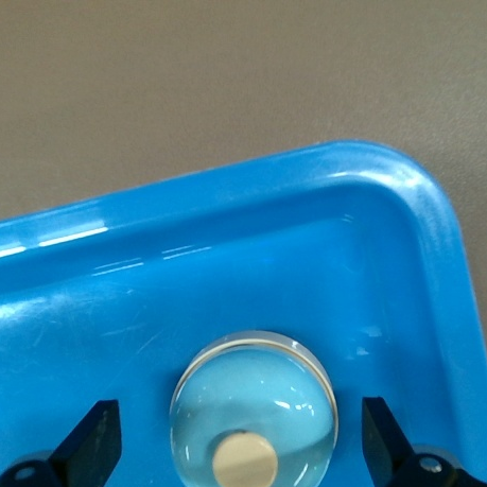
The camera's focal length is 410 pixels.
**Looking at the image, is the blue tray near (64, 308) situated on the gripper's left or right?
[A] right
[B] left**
[B] left

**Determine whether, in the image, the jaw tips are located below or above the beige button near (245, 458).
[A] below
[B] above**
[B] above

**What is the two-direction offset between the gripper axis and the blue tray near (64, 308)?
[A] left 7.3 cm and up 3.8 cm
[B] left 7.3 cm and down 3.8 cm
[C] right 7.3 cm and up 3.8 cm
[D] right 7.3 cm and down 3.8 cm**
[A] left 7.3 cm and up 3.8 cm

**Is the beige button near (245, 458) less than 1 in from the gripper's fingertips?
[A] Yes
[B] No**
[B] No

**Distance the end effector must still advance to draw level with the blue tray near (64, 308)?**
1.0 cm.

